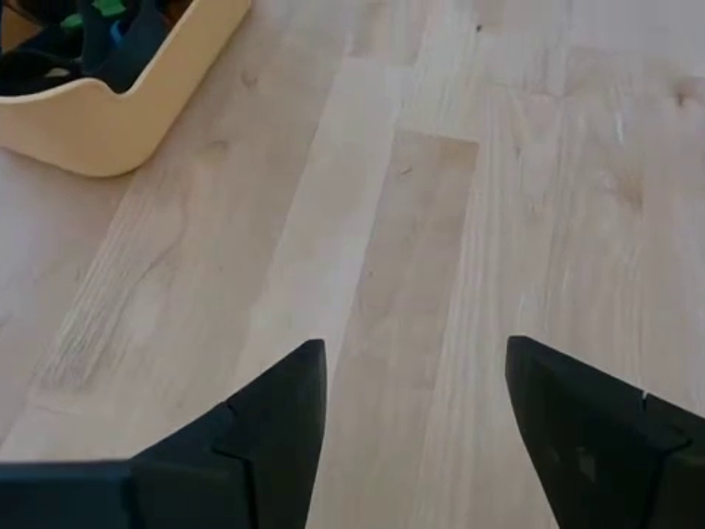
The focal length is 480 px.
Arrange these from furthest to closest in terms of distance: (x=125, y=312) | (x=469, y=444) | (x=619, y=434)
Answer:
(x=125, y=312)
(x=469, y=444)
(x=619, y=434)

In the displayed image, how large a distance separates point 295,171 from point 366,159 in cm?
4.0

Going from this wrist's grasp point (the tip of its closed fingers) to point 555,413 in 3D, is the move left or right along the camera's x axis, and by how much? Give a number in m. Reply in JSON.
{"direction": "right", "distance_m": 0.022}

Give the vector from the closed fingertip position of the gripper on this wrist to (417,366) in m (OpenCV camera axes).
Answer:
(0.016, 0.027, 0.110)

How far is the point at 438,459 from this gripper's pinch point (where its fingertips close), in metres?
0.115

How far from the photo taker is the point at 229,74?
29.8 cm

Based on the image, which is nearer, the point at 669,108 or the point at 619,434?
the point at 619,434

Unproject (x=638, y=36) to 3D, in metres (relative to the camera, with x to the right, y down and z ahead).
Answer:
(0.182, -0.145, 0.295)

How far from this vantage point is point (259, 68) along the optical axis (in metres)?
0.299

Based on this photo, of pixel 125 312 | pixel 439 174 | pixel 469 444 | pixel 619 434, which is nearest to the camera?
pixel 619 434

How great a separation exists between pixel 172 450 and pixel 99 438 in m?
0.185

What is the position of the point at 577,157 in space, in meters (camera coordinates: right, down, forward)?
(0.126, -0.060, 0.261)

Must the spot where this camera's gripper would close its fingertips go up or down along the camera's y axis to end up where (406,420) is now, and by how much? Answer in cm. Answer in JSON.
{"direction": "down", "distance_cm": 4.9}

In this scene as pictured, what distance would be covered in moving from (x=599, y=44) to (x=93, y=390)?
347mm

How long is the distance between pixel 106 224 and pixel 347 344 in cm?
14.6

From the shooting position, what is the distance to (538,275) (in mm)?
234

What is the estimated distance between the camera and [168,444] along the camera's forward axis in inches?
2.43

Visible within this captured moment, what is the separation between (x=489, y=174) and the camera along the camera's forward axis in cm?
25.9

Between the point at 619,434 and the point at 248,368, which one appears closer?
the point at 619,434

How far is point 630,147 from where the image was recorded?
262 mm

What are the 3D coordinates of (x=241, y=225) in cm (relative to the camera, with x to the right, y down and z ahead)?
(-5.8, -2.1, 25.4)

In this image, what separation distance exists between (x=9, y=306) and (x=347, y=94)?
8.41 inches

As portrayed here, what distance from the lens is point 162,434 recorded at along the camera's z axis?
213 millimetres

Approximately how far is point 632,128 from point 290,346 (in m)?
0.227

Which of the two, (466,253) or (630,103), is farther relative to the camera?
(630,103)

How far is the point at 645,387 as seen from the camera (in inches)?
8.24

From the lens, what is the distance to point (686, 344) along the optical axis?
0.708 ft
